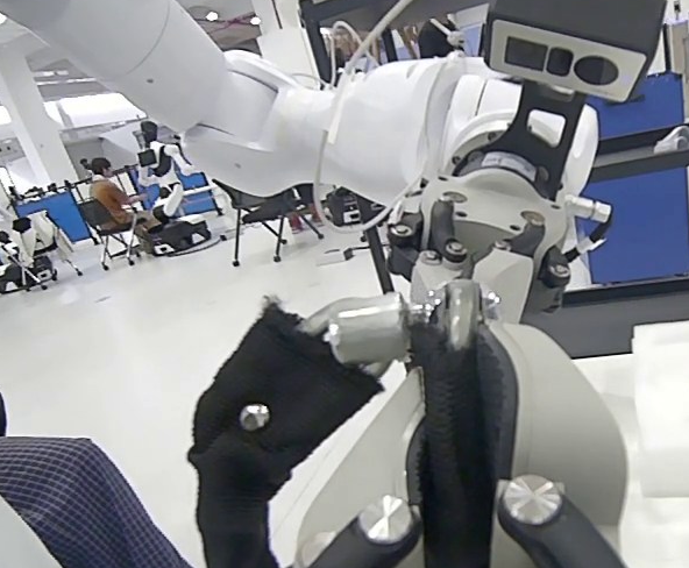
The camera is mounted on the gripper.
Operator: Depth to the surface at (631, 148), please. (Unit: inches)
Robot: 41.1
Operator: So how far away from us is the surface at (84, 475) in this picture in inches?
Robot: 37.2
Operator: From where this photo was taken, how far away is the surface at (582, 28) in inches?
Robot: 8.5
